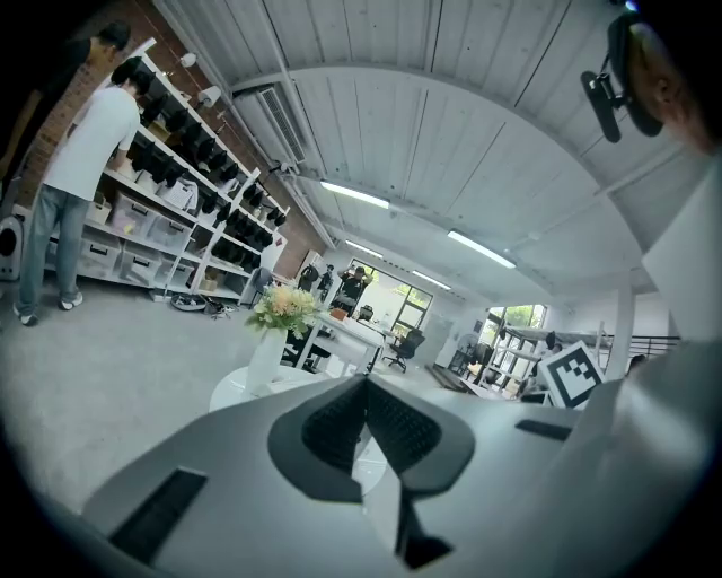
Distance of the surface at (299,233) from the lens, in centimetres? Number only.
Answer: 432.5
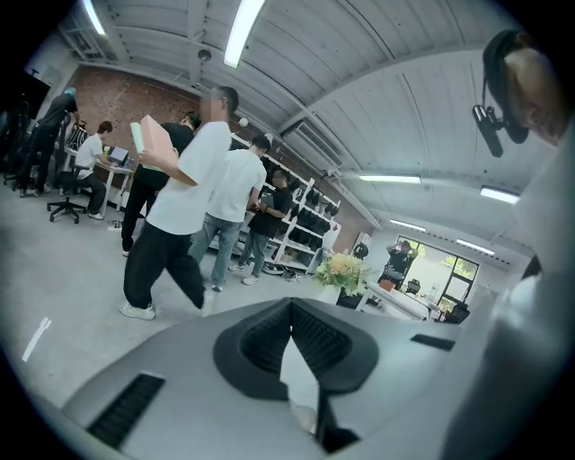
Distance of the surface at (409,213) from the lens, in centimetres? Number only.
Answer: 316.0
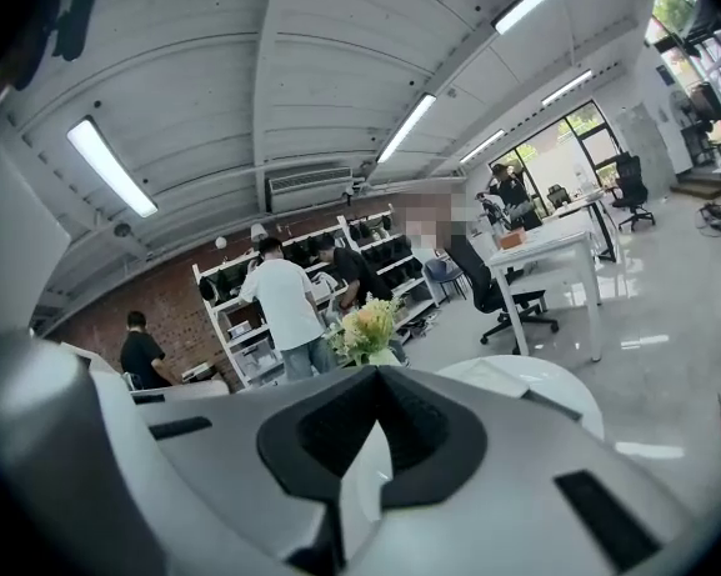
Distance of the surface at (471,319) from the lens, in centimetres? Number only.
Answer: 207.2
